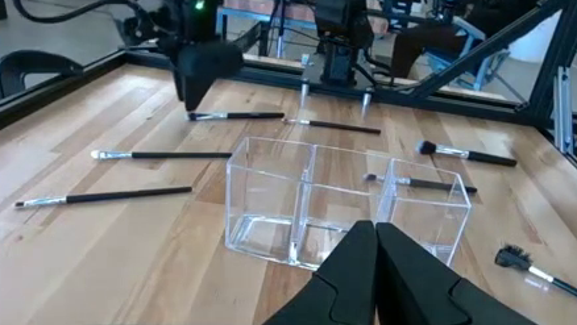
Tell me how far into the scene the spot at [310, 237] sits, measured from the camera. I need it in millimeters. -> 380 mm
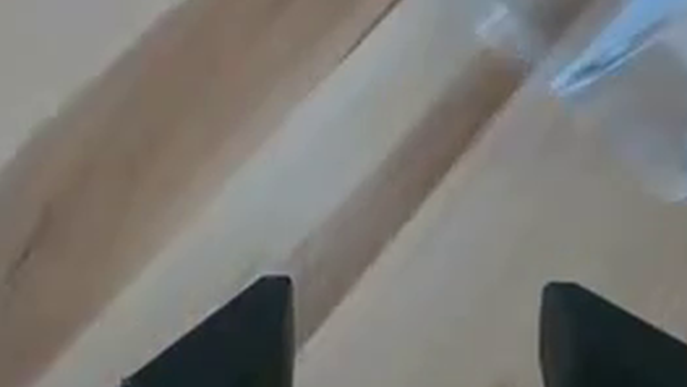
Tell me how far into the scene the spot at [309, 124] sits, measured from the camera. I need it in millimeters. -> 237 mm
